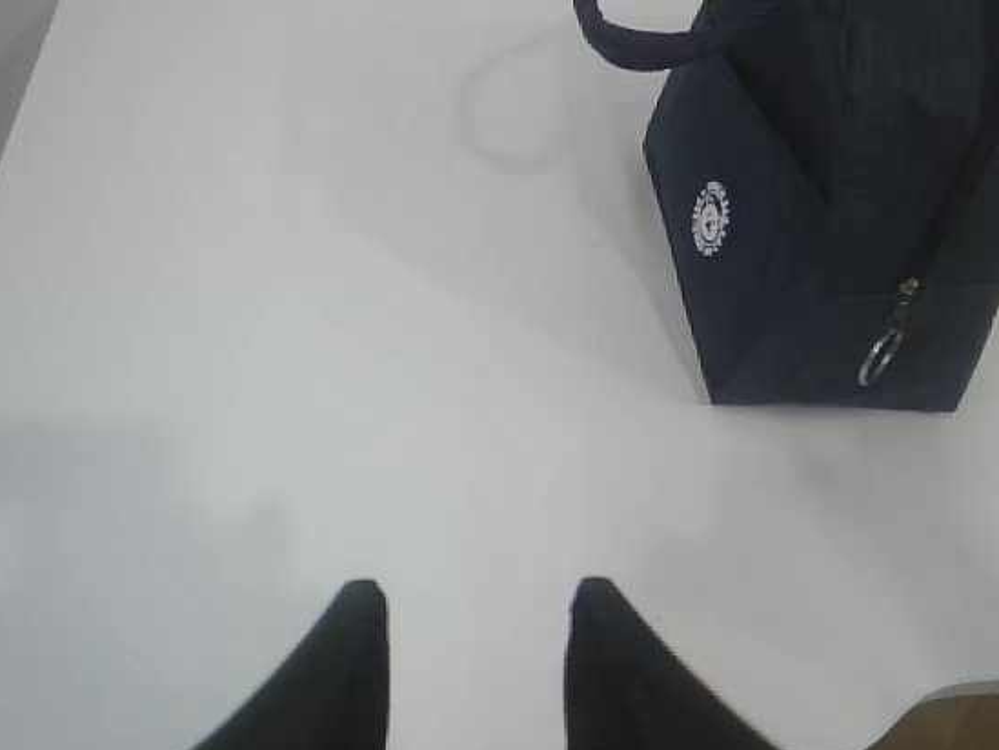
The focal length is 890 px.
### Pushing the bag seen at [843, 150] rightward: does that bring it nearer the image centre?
no

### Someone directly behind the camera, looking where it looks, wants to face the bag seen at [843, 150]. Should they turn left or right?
right

